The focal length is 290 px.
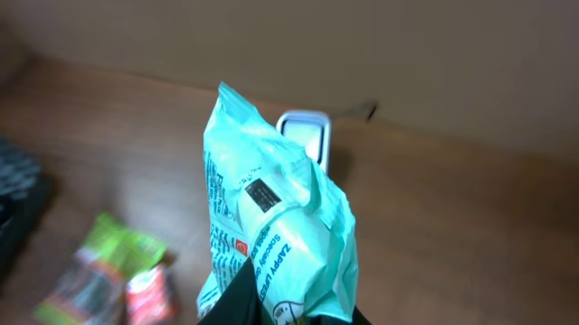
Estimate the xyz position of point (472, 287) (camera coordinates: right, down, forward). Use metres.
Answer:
(0.272, 0.184, 0.424)

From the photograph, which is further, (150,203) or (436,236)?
(150,203)

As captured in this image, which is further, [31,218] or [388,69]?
[31,218]

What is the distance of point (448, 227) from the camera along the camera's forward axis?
0.472 metres

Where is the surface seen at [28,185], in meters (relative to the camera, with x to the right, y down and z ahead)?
(-0.463, 0.042, 0.521)

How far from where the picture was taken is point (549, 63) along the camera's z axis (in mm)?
377

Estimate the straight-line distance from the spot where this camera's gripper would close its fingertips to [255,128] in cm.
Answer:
4.7

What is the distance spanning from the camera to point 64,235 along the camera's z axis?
503 millimetres

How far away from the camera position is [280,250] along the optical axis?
0.066 m

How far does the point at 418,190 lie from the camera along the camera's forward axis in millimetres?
508

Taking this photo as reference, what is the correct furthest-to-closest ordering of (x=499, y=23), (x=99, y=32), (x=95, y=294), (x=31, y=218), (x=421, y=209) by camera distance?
(x=99, y=32)
(x=31, y=218)
(x=421, y=209)
(x=95, y=294)
(x=499, y=23)

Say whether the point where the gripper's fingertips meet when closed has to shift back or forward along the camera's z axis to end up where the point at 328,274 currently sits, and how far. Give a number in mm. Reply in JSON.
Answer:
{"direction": "back", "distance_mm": 32}

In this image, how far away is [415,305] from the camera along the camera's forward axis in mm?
417

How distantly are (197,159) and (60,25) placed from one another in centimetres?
44.7

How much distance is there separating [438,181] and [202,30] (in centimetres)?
50.0

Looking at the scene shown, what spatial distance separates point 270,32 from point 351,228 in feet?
1.555

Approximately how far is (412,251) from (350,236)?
44.0 cm

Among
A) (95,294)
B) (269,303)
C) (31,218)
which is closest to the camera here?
(269,303)

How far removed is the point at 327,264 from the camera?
0.062m

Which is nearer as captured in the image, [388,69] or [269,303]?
[269,303]

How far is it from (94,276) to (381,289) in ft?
1.393

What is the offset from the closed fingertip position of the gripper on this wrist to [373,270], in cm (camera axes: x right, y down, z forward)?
(13.2, 13.1, 35.1)

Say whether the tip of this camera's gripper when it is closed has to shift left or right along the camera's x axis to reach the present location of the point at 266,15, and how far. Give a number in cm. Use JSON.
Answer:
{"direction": "left", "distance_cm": 3.2}

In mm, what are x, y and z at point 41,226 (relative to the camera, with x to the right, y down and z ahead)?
(-435, 114, 515)

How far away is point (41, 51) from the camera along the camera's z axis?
75.0 cm

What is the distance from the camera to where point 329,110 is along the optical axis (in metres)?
0.600

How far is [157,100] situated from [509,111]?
676 mm
